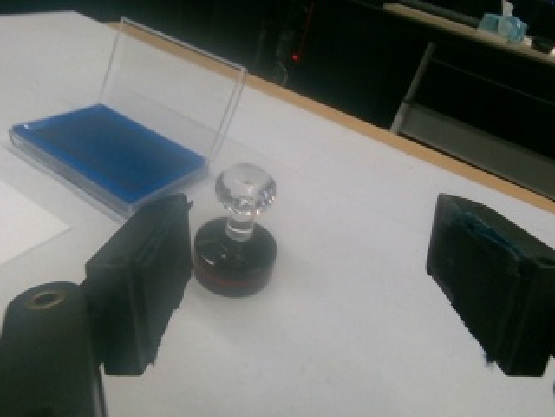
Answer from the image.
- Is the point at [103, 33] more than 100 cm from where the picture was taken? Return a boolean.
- False
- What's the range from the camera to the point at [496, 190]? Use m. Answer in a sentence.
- The camera sees the point at [496, 190] at a depth of 0.454 m.
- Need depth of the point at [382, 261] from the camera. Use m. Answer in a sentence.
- The estimated depth of the point at [382, 261] from the camera is 0.290 m.
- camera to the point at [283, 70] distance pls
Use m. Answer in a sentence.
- The point at [283, 70] appears at a camera distance of 2.068 m.
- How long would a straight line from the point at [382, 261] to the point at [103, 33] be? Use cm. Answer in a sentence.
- The point at [382, 261] and the point at [103, 33] sit about 54.2 cm from each other.
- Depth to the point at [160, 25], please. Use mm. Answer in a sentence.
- From the viewpoint of this photo, the point at [160, 25] is 1478 mm away.
